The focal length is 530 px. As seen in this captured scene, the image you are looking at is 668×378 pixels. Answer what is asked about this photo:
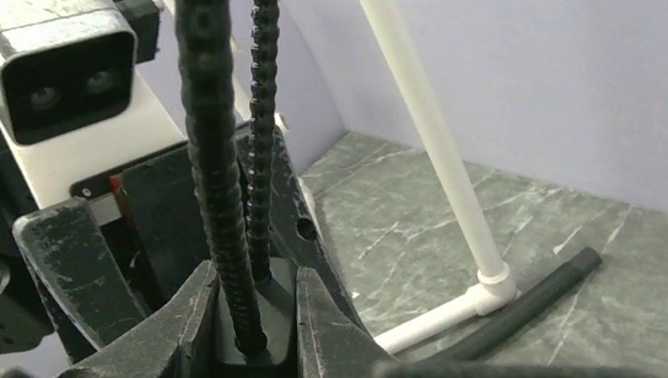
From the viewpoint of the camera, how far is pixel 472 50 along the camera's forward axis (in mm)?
675

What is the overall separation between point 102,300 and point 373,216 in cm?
68.3

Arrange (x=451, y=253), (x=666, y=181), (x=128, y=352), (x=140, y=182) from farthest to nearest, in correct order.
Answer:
(x=451, y=253) → (x=666, y=181) → (x=140, y=182) → (x=128, y=352)

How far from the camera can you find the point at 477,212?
0.536 metres

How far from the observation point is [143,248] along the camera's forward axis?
18.0 cm

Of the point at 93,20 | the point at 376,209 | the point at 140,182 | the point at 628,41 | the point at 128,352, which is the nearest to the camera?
the point at 128,352

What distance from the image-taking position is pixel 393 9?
42.1 cm

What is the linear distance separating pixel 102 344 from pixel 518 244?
58.6 centimetres

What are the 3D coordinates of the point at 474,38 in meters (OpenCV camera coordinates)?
(0.164, -0.177, 0.656)

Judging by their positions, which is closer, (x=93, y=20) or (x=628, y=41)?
(x=93, y=20)

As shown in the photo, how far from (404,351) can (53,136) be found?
1.673 ft

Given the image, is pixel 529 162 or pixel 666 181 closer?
pixel 666 181

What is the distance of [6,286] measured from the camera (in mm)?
245

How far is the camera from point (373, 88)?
0.899 metres

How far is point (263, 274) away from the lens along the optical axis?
4.78 inches

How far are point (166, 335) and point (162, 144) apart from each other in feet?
0.392

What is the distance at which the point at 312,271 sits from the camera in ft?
0.426

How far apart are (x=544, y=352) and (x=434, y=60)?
394 millimetres

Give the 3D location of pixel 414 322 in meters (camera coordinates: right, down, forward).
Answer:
(0.089, 0.150, 0.604)

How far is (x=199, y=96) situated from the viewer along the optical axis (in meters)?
0.063

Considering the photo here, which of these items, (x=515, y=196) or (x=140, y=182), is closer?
(x=140, y=182)

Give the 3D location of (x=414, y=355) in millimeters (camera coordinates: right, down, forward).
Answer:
(89, 186, 601)

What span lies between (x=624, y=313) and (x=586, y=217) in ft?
0.458
